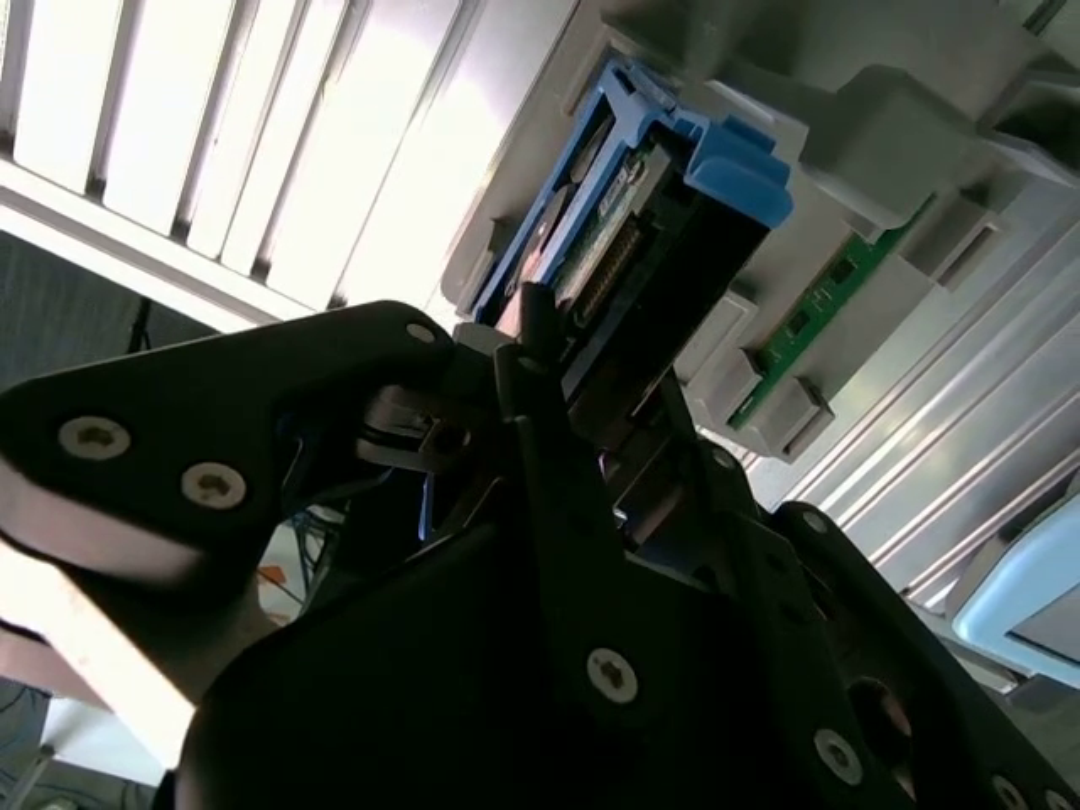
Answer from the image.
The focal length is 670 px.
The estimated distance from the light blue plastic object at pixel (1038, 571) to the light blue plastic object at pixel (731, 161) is 378 mm.
